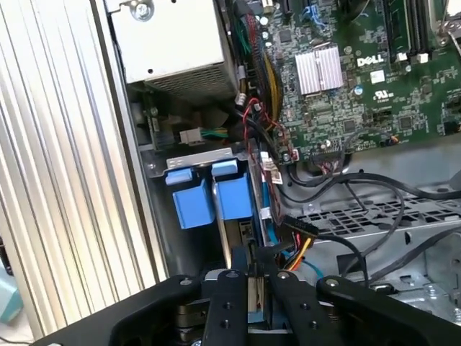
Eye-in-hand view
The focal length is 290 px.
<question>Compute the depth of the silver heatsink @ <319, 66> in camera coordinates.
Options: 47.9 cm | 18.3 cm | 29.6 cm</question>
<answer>29.6 cm</answer>
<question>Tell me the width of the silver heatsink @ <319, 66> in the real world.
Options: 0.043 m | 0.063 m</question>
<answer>0.043 m</answer>
